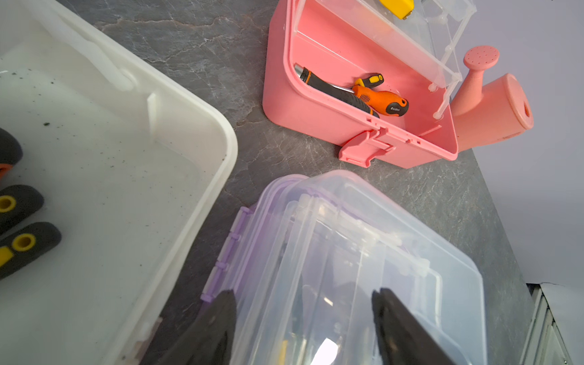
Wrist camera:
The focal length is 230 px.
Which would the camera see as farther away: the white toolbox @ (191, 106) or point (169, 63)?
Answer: Point (169, 63), by depth.
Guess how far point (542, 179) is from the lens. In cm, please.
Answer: It's 44.9 cm away.
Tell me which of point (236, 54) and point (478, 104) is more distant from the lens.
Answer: Point (478, 104) is farther.
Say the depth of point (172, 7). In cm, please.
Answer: The depth is 21.4 cm.
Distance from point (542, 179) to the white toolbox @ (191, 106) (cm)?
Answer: roughly 65.9 cm
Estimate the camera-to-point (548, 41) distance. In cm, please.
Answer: Maybe 40.4 cm.
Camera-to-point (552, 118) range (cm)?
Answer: Approximately 41.9 cm.
